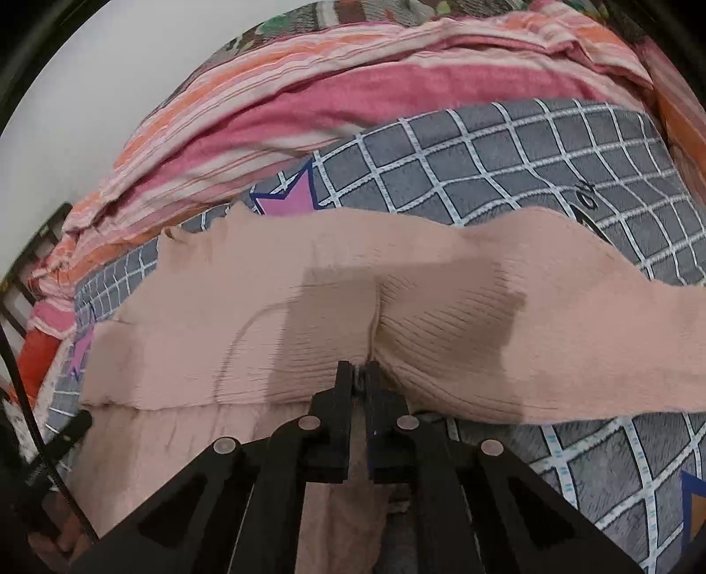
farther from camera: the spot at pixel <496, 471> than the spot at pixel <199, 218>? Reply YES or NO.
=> NO
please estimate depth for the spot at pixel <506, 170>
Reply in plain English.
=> From the lens, the spot at pixel <506, 170> is about 174 mm away.
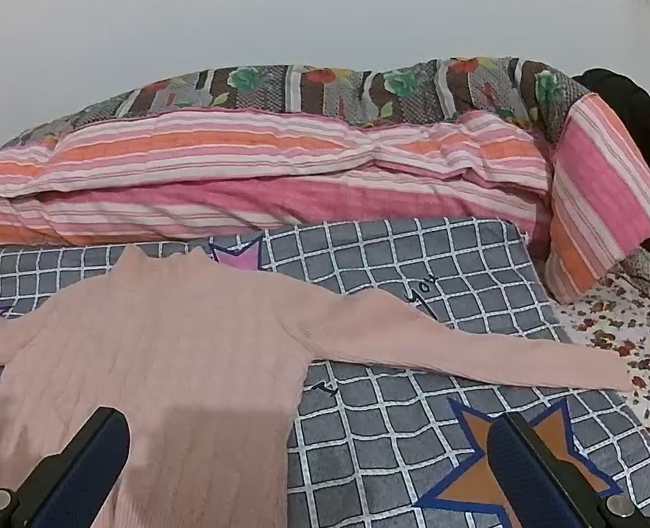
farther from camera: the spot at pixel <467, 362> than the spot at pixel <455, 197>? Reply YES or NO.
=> NO
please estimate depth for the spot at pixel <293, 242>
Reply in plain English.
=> From the lens, the spot at pixel <293, 242> is about 589 mm away.
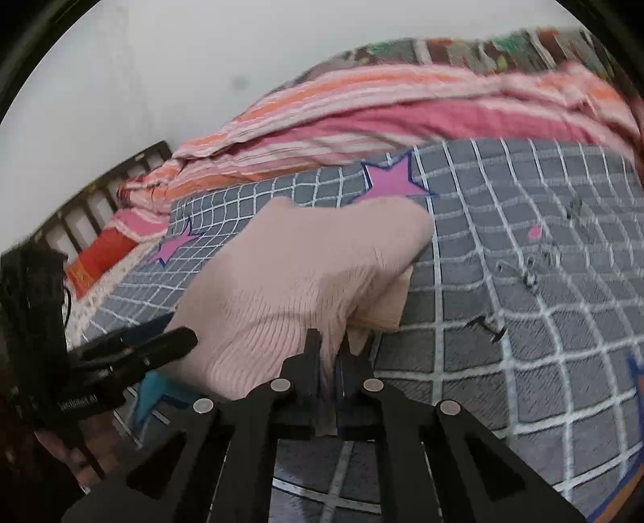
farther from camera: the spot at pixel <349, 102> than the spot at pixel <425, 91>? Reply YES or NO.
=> YES
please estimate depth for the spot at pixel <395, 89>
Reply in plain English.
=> From the lens, the spot at pixel <395, 89> is about 290 mm away.
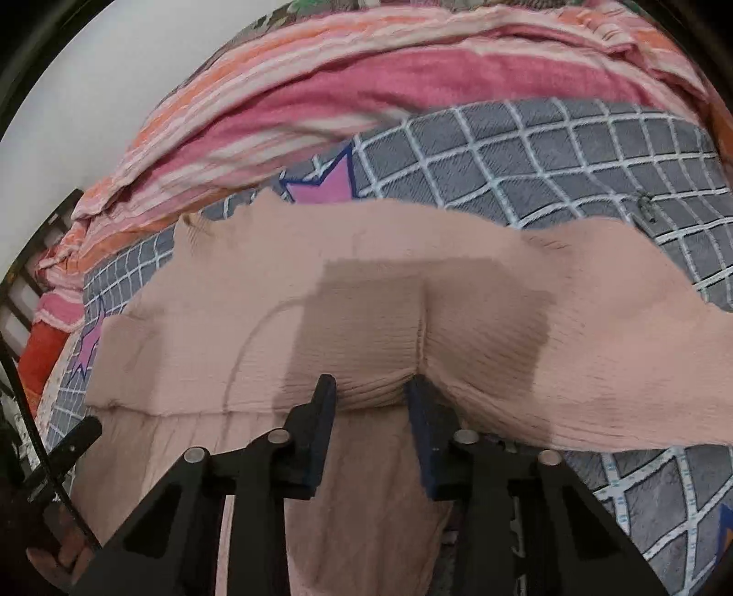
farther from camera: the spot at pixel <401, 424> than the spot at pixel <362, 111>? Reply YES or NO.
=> NO
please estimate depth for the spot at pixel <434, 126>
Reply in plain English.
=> From the lens, the spot at pixel <434, 126> is about 178 mm away.
